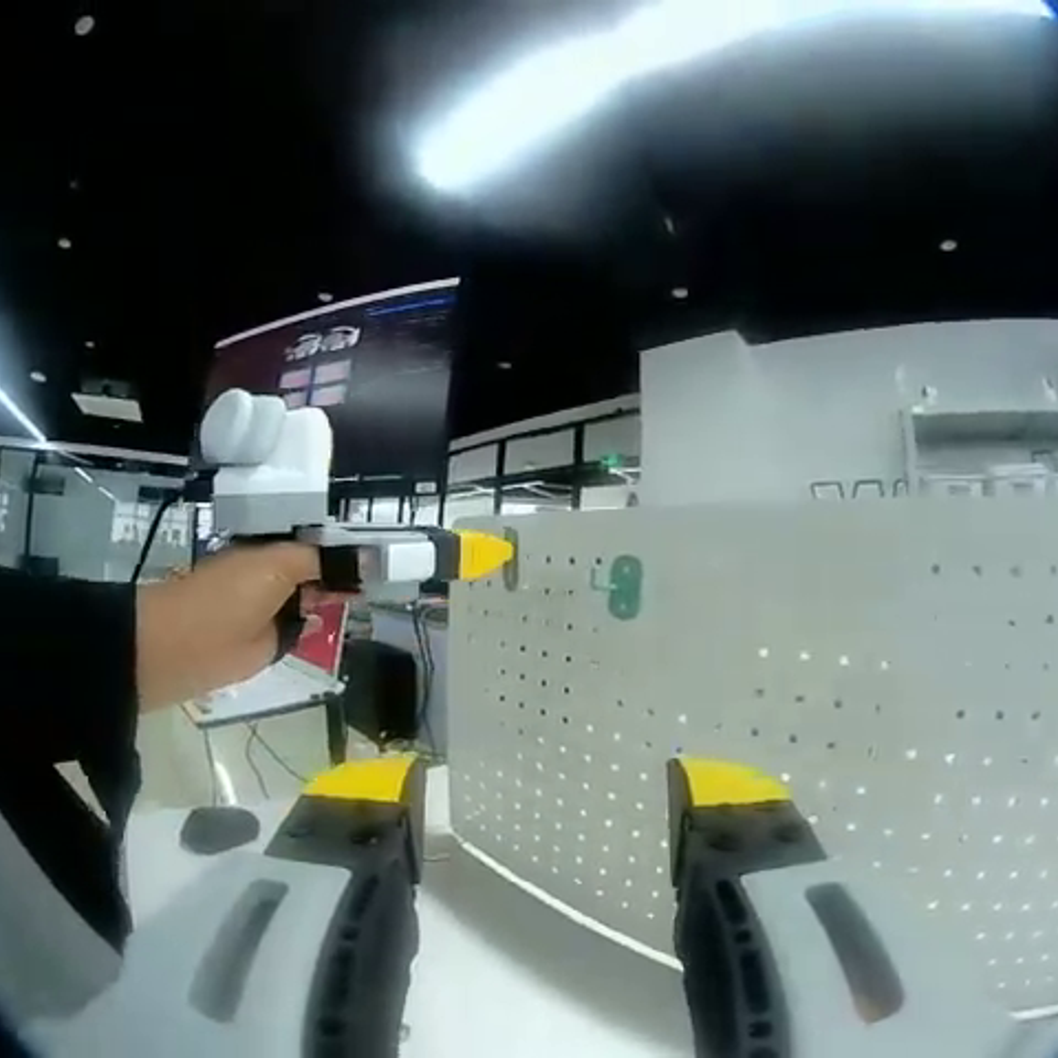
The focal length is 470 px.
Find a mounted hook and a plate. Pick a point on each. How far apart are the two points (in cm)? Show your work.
Mounted hook: at (624, 585), depth ≈ 32.6 cm
Plate: at (909, 706), depth ≈ 18.2 cm
Difference in the image plane ≈ 15.2 cm
Depth difference = 32.6 − 18.2 = 14.4 cm
Total distance = √(difference in the image plane² + depth difference²) = √(15.2² + 14.4²) = 20.9 cm
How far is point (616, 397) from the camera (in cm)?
383.0
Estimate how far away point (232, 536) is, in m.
0.21
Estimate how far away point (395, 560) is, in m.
0.24
